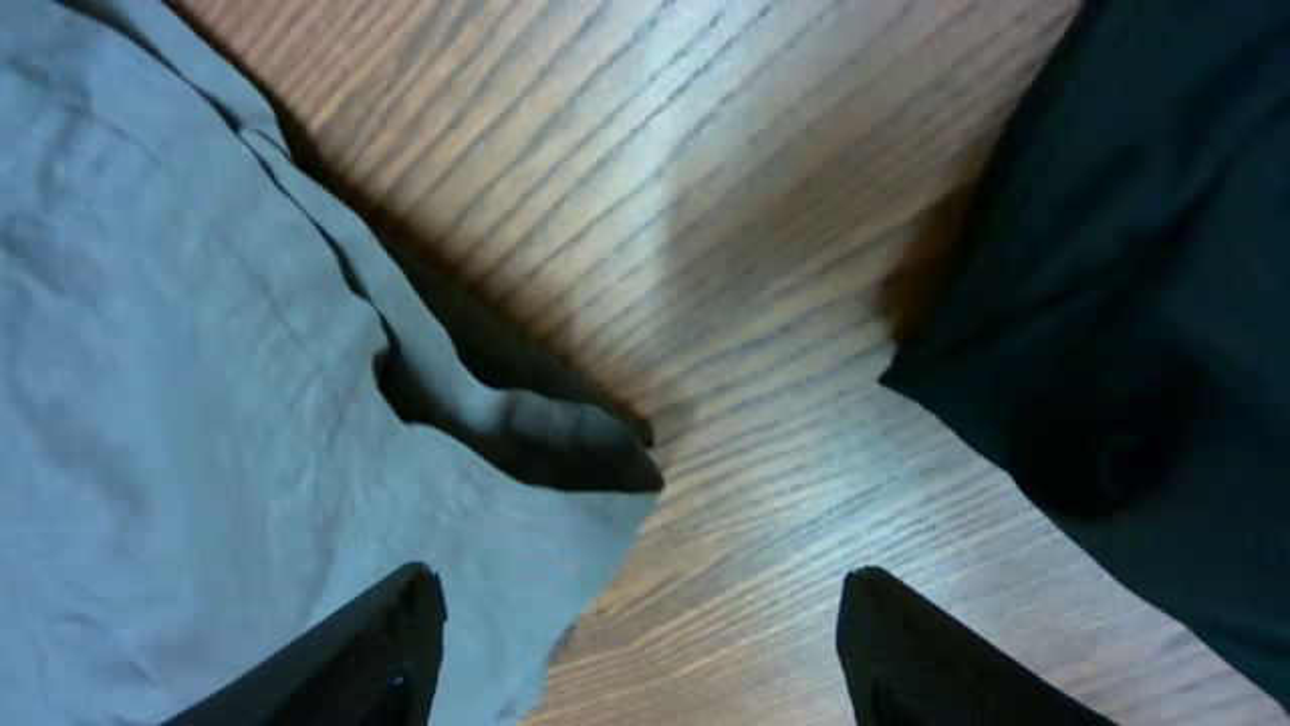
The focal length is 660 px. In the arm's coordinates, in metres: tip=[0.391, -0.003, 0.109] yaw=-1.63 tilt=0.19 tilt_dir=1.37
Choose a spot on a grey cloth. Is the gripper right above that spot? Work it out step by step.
Grey cloth: at (263, 446)
Going straight down, the gripper lands at: (711, 329)
Offset right in the picture ~ -0.169 m
Offset up in the picture ~ -0.060 m
Picture right, in the arm's axes = (cos(yaw), sin(yaw)) = (cos(-1.63), sin(-1.63)) = (-0.059, -0.998)
Picture up, in the arm's axes = (-sin(yaw), cos(yaw)) = (0.998, -0.059)
Move = offset right * picture right + offset up * picture up = -0.169 * (-0.059, -0.998) + (-0.060) * (0.998, -0.059) = (-0.050, 0.172) m
New position = tip + move = (0.391, -0.003) + (-0.050, 0.172) = (0.341, 0.169) m
Distance to move = sqrt((-0.050)**2 + 0.172**2) = 0.179 m
Lined up (within 0.02 m)? 0.179 >= 0.02, so no
